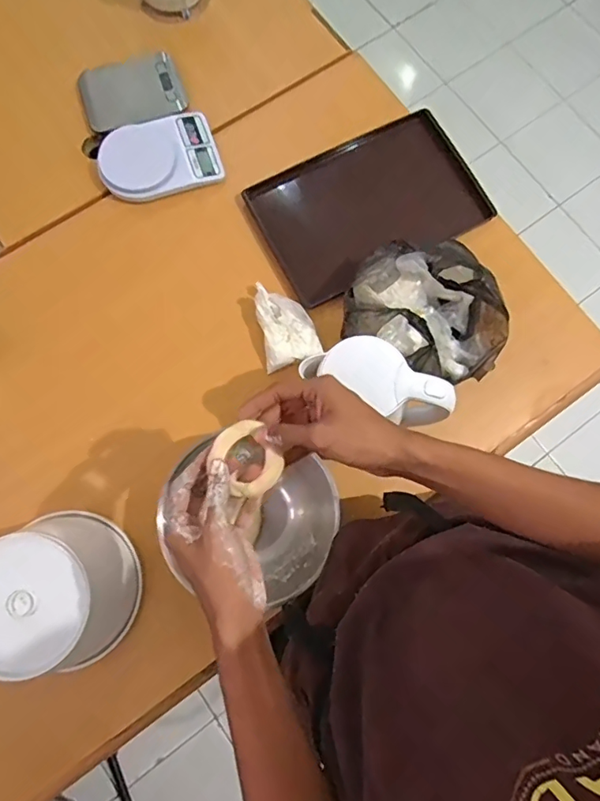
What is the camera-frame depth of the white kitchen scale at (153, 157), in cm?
87.1
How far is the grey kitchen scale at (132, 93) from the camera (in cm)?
90.1
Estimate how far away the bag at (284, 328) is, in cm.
80.9
